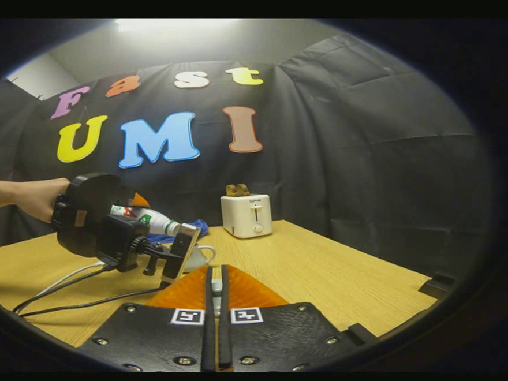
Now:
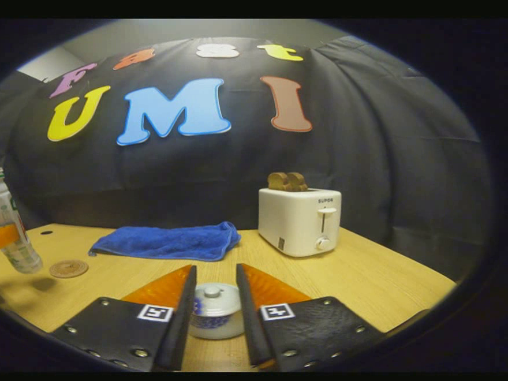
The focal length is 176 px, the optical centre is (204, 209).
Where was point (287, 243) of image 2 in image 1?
[236, 229]
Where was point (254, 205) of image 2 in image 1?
[218, 208]
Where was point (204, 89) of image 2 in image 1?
[180, 122]
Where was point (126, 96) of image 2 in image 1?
[122, 127]
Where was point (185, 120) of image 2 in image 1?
[168, 149]
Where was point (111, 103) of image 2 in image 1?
[110, 131]
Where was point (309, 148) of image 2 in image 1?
[260, 163]
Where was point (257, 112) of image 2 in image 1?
[219, 139]
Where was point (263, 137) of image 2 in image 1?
[224, 158]
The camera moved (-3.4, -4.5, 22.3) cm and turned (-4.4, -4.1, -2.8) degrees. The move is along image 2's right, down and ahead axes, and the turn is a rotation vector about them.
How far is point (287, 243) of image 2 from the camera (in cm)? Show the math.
Match in image 1: (236, 229)
Lens distortion: too large to triangulate
Estimated depth ≈ 32.6 cm
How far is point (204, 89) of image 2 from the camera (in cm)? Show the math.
Match in image 1: (180, 122)
Lens distortion: too large to triangulate
Estimated depth ≈ 42.8 cm
